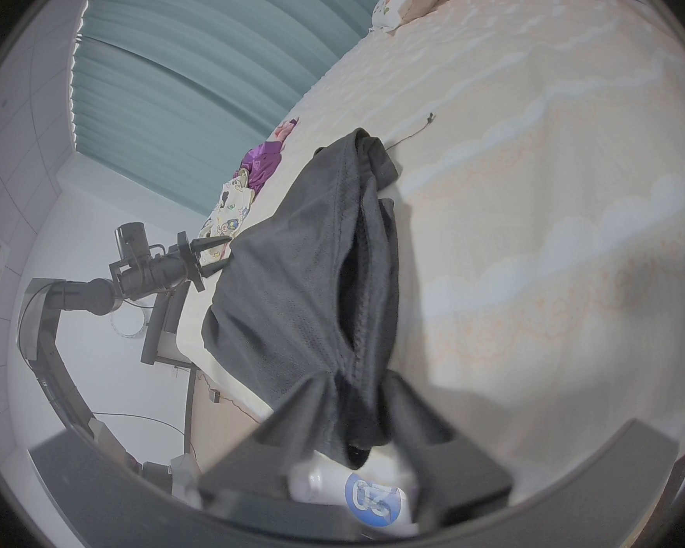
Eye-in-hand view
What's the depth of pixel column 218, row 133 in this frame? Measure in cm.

About 144.8 cm

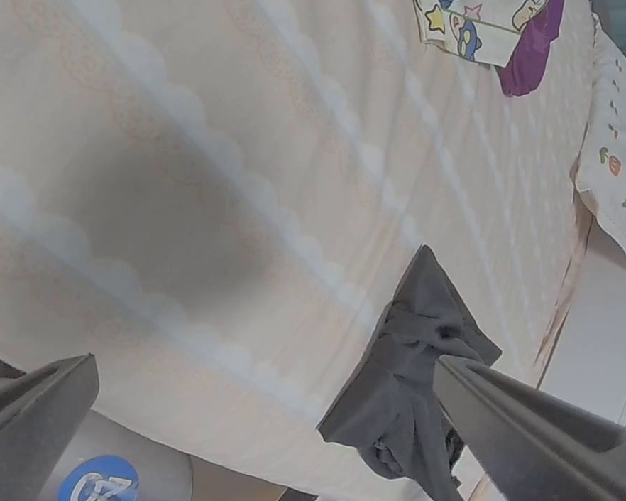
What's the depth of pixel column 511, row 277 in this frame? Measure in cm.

About 53.9 cm

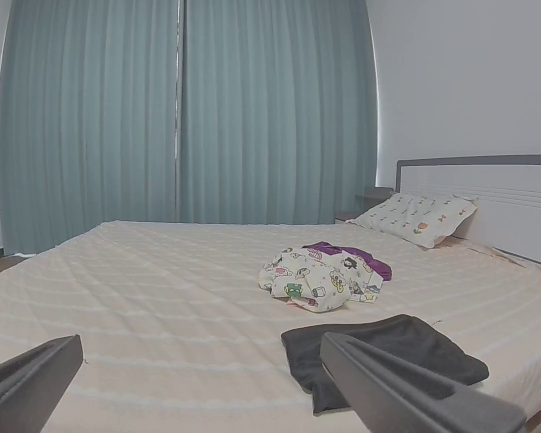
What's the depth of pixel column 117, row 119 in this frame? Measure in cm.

About 166.8 cm

